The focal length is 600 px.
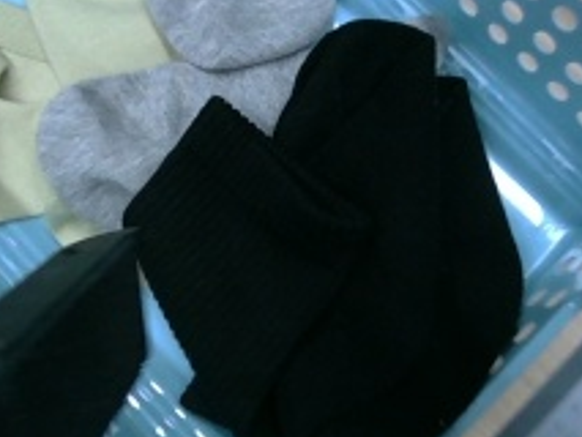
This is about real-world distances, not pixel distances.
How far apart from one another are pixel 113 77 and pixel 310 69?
6.9 centimetres

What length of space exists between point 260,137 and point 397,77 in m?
0.05

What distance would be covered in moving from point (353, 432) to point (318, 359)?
2.6 centimetres

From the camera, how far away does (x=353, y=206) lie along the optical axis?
19.0 cm

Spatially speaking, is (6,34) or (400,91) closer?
(400,91)

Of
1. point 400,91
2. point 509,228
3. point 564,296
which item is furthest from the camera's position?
point 509,228

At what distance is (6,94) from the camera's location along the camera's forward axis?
0.758 feet

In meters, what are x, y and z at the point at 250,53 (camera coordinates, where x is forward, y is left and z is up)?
(0.218, 0.014, 0.060)

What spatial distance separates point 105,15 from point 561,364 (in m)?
0.20

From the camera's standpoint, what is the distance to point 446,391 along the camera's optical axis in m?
0.17

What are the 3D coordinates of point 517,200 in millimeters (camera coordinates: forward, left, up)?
(220, -87, 7)

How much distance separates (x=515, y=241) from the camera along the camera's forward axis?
0.20 meters

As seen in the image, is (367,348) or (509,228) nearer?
(367,348)

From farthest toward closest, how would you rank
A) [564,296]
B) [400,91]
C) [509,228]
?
[509,228] > [400,91] > [564,296]

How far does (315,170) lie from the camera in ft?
0.65

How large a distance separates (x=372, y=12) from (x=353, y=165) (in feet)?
0.24

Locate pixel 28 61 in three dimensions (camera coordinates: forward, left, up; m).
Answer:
(0.233, 0.099, 0.060)

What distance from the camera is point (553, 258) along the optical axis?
213mm

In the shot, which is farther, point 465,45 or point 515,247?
point 465,45

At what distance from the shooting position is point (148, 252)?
0.638 ft

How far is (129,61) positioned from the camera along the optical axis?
22.9 centimetres

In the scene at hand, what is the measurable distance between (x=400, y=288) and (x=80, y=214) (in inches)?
4.30

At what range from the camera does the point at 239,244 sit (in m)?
0.19
